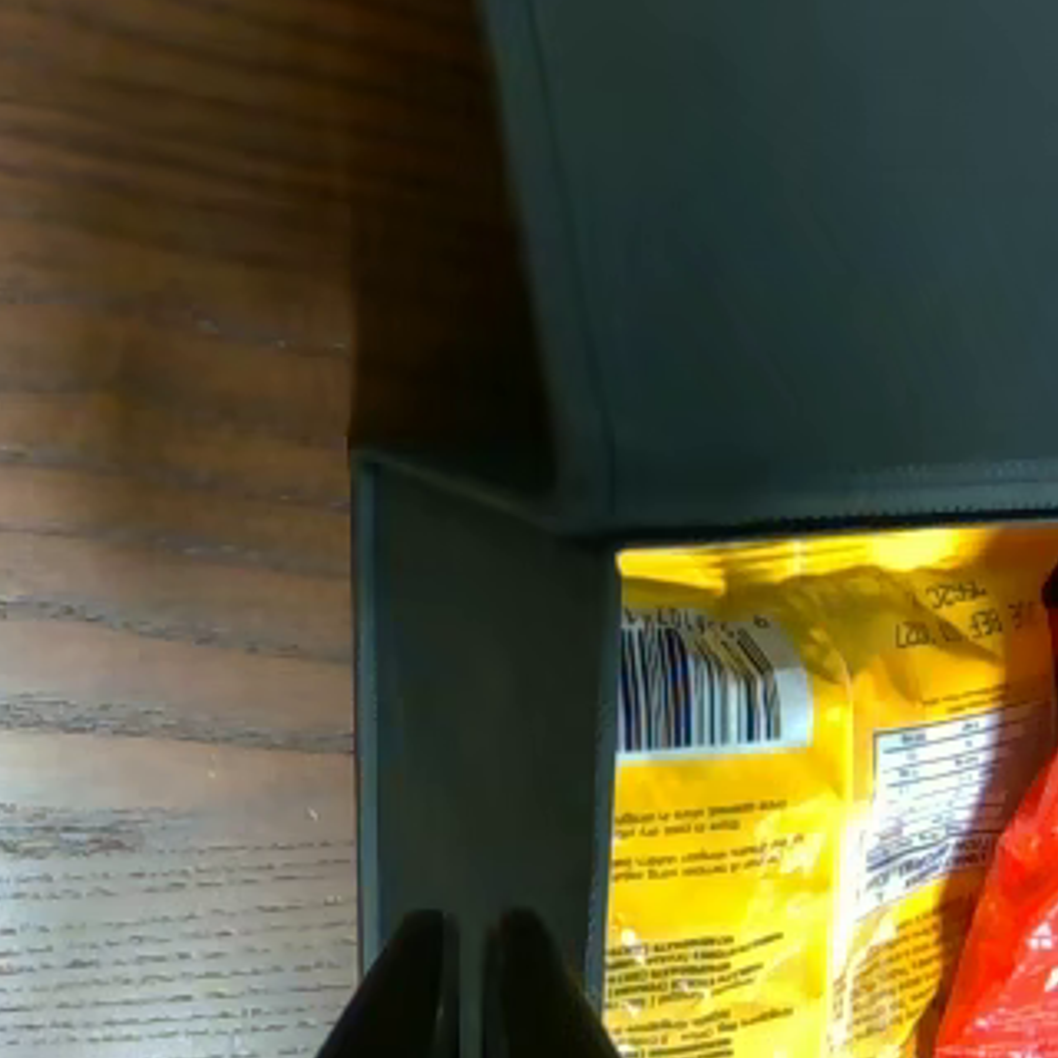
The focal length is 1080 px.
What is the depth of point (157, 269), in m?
0.15
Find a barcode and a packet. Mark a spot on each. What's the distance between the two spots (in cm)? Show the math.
Barcode: pixel (709, 669), depth ≈ 14.4 cm
Packet: pixel (834, 662), depth ≈ 15.2 cm
Gap across the image ≈ 2.0 cm
Depth gap = 15.2 − 14.4 = 0.8 cm
Total distance = √(gap across the image² + depth gap²) = √(2.0² + 0.8²) = 2.2 cm
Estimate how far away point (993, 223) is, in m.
0.10
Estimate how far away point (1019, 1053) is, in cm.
17.1
